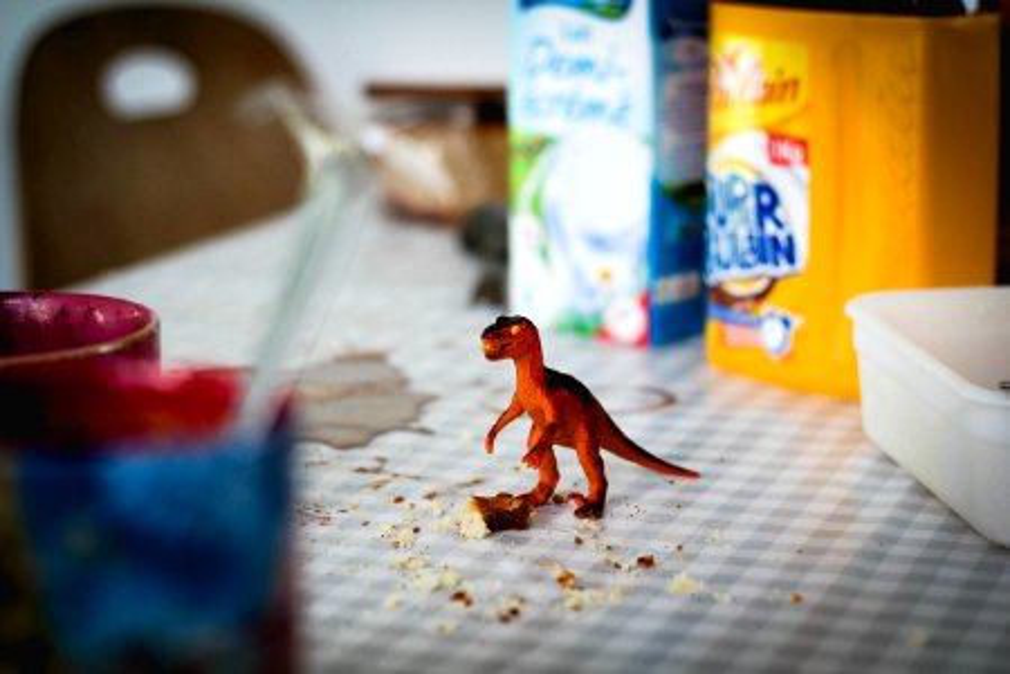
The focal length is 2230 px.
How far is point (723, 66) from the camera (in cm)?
90.3
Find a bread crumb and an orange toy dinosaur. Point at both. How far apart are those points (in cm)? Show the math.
Bread crumb: at (494, 515), depth ≈ 76.6 cm
Orange toy dinosaur: at (559, 419), depth ≈ 76.2 cm
Difference in the image plane ≈ 4.0 cm
Depth difference = 76.6 - 76.2 = 0.4 cm
Straight-line distance = √(difference in the image plane² + depth difference²) = √(4.0² + 0.4²) = 4.0 cm
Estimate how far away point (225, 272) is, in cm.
112.6
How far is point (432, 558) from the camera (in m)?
0.747
